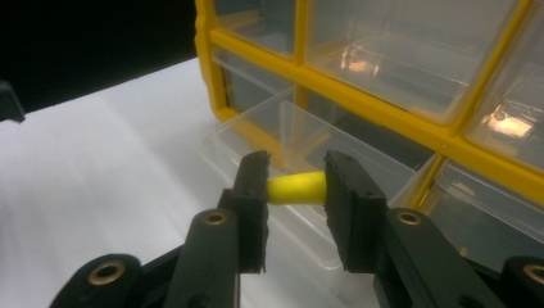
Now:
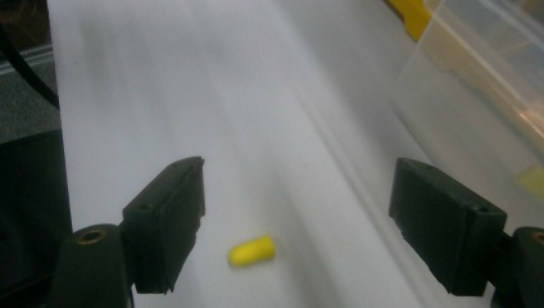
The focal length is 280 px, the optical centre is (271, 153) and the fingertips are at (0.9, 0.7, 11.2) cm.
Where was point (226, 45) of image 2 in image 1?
[112, 195]
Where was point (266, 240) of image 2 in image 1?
out of view
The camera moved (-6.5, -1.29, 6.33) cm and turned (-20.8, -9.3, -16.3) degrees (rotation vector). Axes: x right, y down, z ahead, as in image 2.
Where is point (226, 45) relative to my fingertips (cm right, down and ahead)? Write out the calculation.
Same point in image 1: (112, 195)
Lens distortion: small
Without the rotation = (112, 195) rotated by (20.8, 9.3, 16.3) degrees = (172, 55)
Disparity in x = 172 − 226 = -54 px
Pixels from centre = 172 − 271 = -99 px
Depth = (focal length × move right − pixels from centre × move ahead) / disparity = (280 × (-6.5) − (-99) × 6.33) / (-54) = (-1820 − (-626.67)) / (-54) = -1193.33 / (-54) = 22.1 cm
Right of the camera = (x − centre x) × depth / focal length = (226 − 271) × 22.1 / 280 = -3.6 cm
Down from the camera = (y − centre y) × depth / focal length = (45 − 153) × 22.1 / 280 = -8.5 cm
From the fingertips = (right, down, depth) − fingertips = (-3.6, -8.5, 22.1) − (0.9, 0.7, 11.2) = (-4.5, -9.2, 10.9) cm
Is that point where the fingertips would close? no
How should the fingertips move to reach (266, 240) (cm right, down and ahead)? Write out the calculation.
Same point in image 1: out of view, so can't triangulate
Estimated depth ≈ 14.9 cm
Right of the camera = (x − centre x) × depth / focal length = (266 − 271) × 14.9 / 280 = -0.3 cm
Down from the camera = (y − centre y) × depth / focal length = (240 − 153) × 14.9 / 280 = 4.6 cm
From the fingertips = (right, down, depth) − fingertips = (-0.3, 4.6, 14.9) − (0.9, 0.7, 11.2) = (-1.2, 3.9, 3.7) cm
Is that point where the fingertips would close? no
